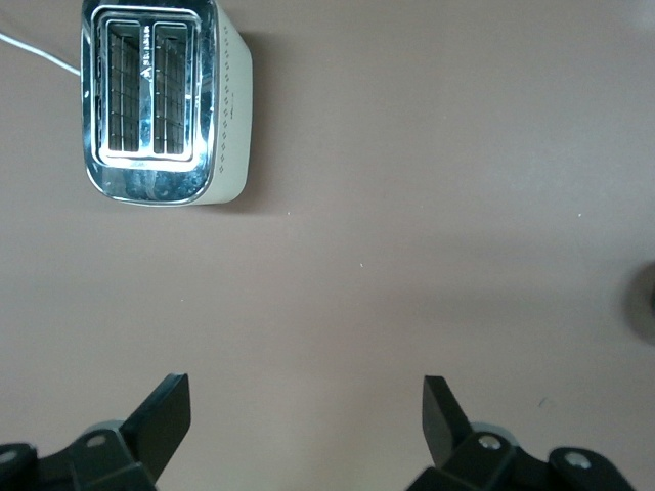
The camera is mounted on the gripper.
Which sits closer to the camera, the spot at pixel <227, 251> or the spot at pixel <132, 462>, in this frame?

The spot at pixel <132, 462>.

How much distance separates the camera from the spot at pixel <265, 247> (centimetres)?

63.2 cm.

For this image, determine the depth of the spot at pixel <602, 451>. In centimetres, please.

65.2 cm.

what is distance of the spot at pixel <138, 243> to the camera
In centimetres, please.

64.0 cm.

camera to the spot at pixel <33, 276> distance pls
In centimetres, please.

65.4 cm.

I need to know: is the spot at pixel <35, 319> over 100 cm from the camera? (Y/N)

N.

